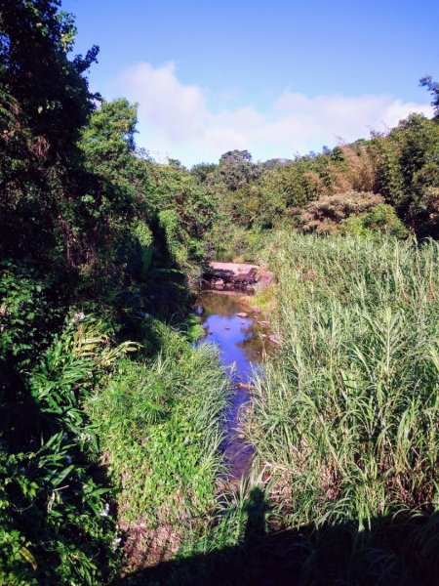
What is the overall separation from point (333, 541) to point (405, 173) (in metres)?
15.0

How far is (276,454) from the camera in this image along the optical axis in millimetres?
4363

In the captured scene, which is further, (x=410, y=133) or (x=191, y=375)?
(x=410, y=133)

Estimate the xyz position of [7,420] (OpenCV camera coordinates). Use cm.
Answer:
(-192, 115, 351)

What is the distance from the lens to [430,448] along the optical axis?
330 centimetres

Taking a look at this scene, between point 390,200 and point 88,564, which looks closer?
point 88,564

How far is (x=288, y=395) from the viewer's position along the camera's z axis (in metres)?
4.95

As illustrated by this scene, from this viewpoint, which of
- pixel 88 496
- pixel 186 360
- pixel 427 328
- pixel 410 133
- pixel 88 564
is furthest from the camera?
pixel 410 133

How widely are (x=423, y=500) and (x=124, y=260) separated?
7.44 meters

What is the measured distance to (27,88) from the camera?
550 centimetres

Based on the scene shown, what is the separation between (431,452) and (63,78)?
670 centimetres

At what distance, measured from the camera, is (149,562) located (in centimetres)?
340

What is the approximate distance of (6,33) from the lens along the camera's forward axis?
200 inches

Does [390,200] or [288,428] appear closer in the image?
[288,428]

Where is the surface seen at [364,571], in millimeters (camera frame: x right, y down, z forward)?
(1175, 2258, 3137)

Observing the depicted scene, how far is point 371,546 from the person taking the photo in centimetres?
328

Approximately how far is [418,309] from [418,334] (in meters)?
1.50

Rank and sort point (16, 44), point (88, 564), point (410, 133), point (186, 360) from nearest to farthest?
point (88, 564), point (16, 44), point (186, 360), point (410, 133)

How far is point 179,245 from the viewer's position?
13.7 meters

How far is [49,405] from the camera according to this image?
13.7 feet

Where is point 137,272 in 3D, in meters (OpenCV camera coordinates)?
(-2.17, -0.53, 10.19)

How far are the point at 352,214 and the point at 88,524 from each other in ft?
52.3

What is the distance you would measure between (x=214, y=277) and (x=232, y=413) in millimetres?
13528
